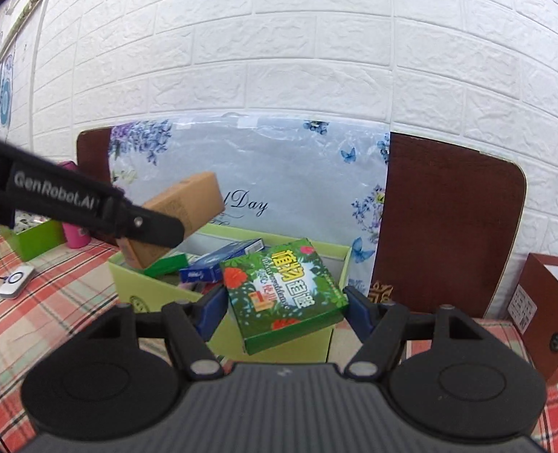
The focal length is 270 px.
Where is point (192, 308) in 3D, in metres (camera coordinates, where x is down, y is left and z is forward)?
(0.033, 0.035, 0.101)

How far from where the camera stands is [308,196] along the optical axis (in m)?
0.35

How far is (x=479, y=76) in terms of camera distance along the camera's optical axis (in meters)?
0.24

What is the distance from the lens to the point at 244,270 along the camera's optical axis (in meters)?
0.14

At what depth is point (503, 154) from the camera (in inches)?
10.39

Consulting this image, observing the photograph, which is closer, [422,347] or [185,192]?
[185,192]

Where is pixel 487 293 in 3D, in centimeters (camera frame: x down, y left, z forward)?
(10.3, -31.4, 30.8)

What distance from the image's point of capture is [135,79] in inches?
15.51

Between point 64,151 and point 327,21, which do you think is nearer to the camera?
point 327,21

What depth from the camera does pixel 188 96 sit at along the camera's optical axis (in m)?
0.38

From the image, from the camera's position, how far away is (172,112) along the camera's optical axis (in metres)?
0.40

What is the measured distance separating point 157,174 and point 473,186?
473 mm

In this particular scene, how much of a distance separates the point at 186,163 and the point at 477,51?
458mm

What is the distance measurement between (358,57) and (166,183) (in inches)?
13.61

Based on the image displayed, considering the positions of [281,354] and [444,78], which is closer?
[281,354]

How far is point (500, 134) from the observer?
0.26 m

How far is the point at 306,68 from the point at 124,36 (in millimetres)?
389

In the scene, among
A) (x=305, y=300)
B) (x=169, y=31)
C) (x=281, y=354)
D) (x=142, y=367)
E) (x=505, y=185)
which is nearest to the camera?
(x=142, y=367)

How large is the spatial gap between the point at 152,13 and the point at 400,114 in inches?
18.36

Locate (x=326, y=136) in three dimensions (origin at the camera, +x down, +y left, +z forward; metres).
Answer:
(-0.111, -0.058, 0.317)

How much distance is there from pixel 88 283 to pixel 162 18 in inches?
19.07

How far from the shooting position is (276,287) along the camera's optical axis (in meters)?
0.13

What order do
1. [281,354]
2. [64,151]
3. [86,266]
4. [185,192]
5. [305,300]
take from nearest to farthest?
[305,300] < [185,192] < [281,354] < [86,266] < [64,151]
